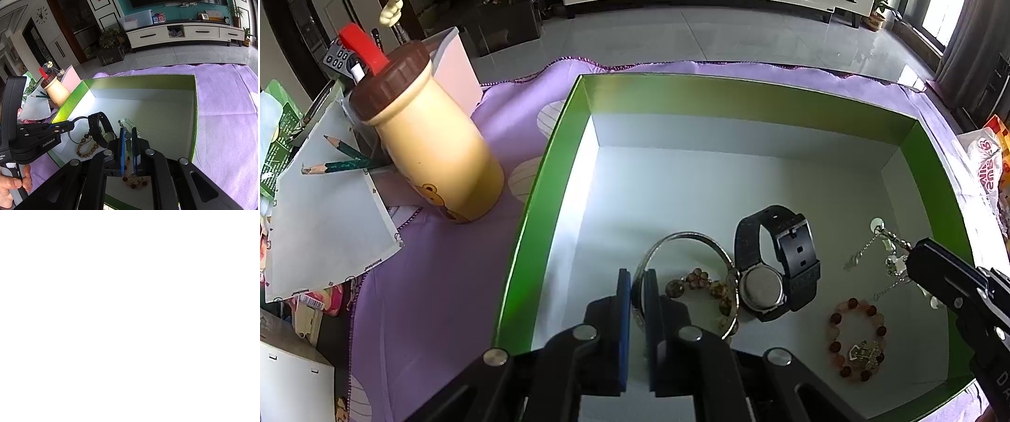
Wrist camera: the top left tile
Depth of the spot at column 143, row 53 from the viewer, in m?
I'd say 1.548m.
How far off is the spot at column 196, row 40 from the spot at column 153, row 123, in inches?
Looks like 66.9in.
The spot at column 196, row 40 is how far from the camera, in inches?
That's 47.3in.
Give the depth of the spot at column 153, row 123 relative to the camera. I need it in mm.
Roughly 207mm from the viewpoint.
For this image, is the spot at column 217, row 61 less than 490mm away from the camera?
no
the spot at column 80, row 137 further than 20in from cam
no
